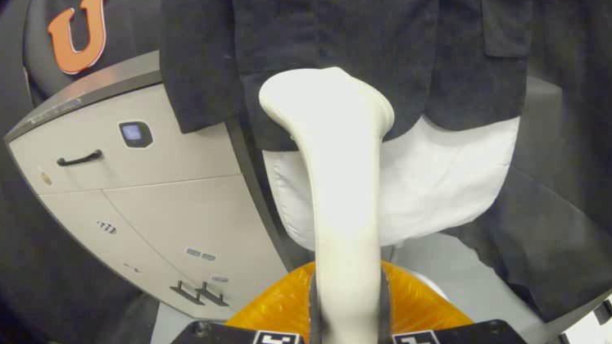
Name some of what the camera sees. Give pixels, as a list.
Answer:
- white mannequin torso (445, 179)
- garment steamer (341, 187)
- beige cabinet (148, 204)

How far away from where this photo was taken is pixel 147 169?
325 millimetres

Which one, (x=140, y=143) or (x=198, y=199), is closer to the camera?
(x=140, y=143)

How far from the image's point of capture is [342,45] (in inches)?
7.91

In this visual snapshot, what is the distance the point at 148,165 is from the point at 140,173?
0.093 feet

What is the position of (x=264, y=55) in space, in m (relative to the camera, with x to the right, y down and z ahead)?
(-0.040, -0.112, 0.204)

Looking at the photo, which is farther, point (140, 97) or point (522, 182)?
point (522, 182)

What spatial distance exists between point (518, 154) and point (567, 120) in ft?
0.812

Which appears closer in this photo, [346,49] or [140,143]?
[346,49]

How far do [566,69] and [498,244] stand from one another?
0.809 metres

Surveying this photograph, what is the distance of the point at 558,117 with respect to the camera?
48.1cm

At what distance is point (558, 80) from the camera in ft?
1.447

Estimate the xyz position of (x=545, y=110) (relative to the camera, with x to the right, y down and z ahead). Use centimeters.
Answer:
(70.9, -20.5, 52.6)

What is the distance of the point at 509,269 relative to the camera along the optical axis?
748 millimetres

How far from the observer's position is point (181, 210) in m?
0.388

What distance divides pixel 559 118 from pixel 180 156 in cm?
91.1

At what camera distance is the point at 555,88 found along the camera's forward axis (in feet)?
1.517

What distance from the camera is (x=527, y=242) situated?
65.8 cm
